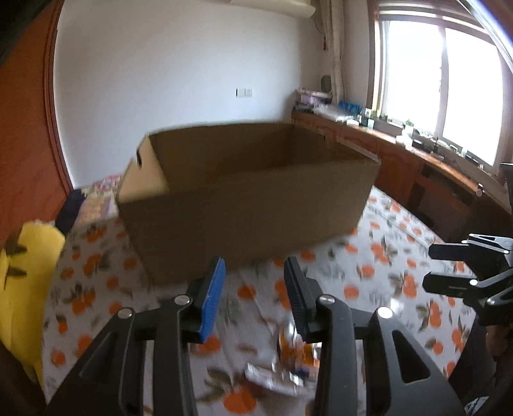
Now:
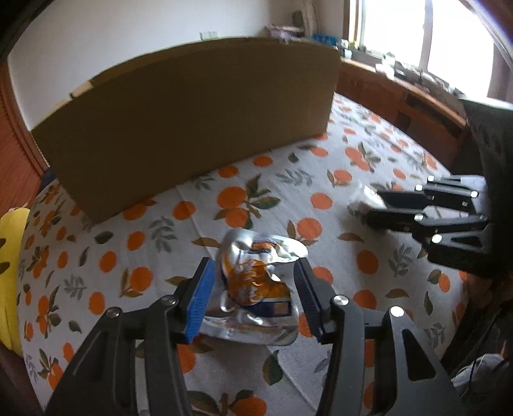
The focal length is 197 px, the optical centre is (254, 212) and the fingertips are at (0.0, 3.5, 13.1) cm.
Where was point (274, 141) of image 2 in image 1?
[318, 239]
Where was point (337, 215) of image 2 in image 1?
[362, 303]
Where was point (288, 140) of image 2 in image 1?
[327, 237]
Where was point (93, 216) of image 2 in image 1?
[155, 277]
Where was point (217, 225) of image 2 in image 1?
[275, 308]
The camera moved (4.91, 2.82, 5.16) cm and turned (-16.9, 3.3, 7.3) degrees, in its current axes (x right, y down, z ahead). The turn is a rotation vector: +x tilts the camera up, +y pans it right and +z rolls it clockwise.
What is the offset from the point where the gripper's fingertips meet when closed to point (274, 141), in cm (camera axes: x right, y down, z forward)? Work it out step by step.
Match in image 1: (318, 239)
Lens distortion: too large to triangulate
Estimated depth ≈ 21.0 cm
Right of the camera ≈ 2.2 cm
Down from the camera ≈ -7.9 cm
Offset = (right, down, depth) - fingertips = (2.2, -7.9, 21.0) - (0.0, 3.5, 13.1) = (2.2, -11.4, 7.9) cm
If I closed now, would that point be between the fingertips? no
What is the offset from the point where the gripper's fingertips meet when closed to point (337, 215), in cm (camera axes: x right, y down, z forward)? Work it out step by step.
Match in image 1: (362, 303)
Lens distortion: too large to triangulate
Estimated depth ≈ 16.2 cm
Right of the camera ≈ 7.2 cm
Down from the camera ≈ 0.3 cm
Offset = (right, down, depth) - fingertips = (7.2, 0.3, 16.2) - (0.0, 3.5, 13.1) = (7.2, -3.2, 3.1) cm
If I closed now, would that point be between the fingertips? no
